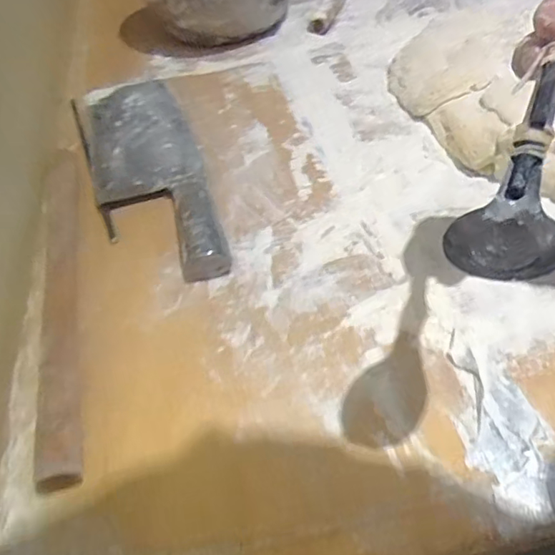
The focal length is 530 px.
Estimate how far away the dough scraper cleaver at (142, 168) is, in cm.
46.1
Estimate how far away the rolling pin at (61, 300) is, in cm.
36.0
